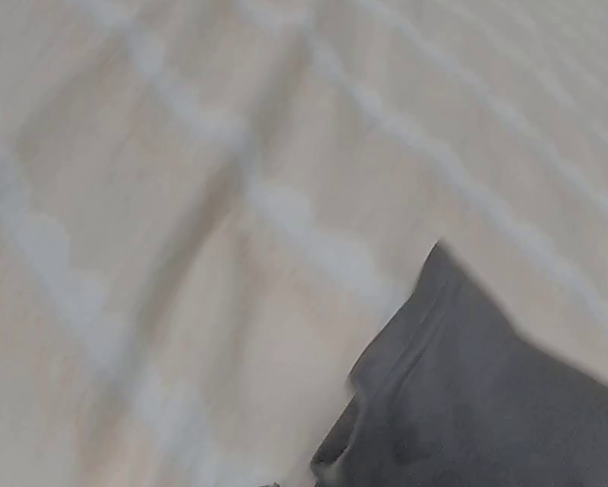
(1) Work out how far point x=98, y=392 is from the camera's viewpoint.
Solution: Maybe 10.9 cm.
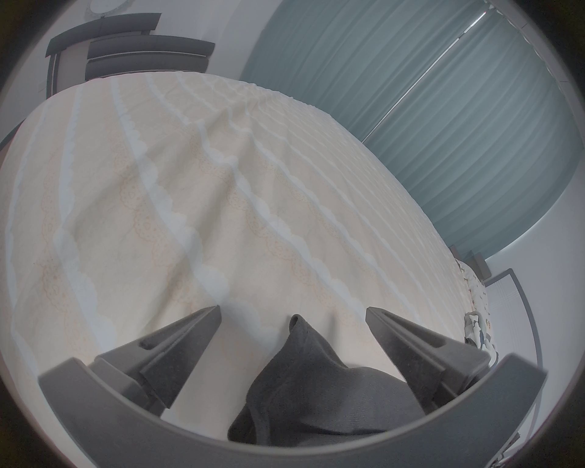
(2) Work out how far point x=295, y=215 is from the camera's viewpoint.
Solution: Maybe 16.8 cm.
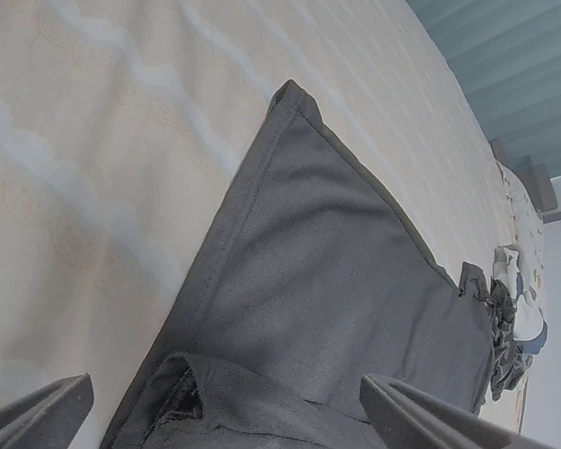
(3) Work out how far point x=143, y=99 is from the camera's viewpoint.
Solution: Maybe 13.5 cm.
